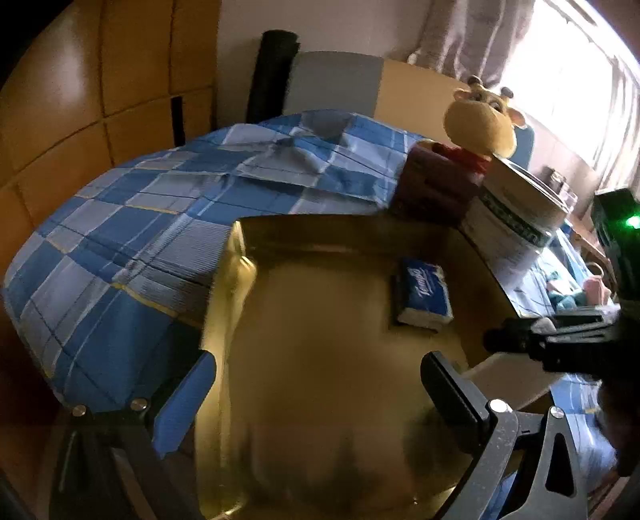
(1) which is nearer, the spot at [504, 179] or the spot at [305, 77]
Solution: the spot at [504, 179]
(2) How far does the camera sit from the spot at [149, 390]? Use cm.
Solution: 15.8 cm
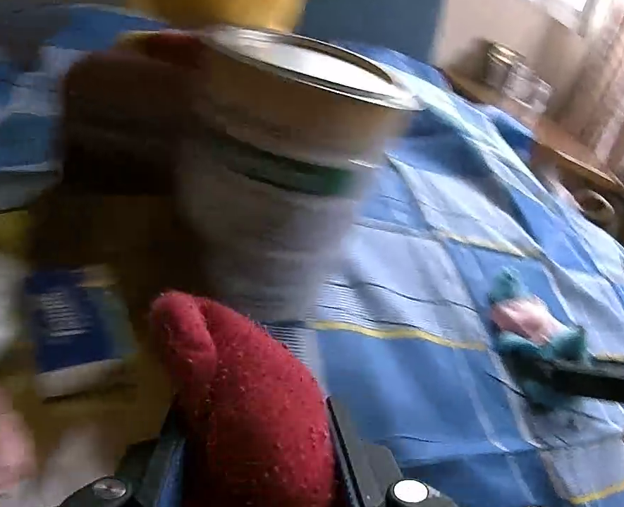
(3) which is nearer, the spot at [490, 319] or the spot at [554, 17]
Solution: the spot at [490, 319]
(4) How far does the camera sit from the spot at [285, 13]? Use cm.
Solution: 27.1 cm
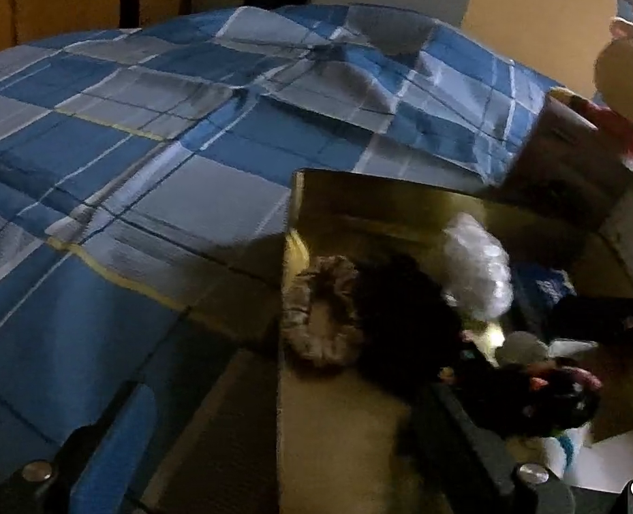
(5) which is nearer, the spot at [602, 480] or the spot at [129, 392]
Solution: the spot at [129, 392]
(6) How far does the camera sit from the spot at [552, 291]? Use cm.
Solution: 27.0 cm
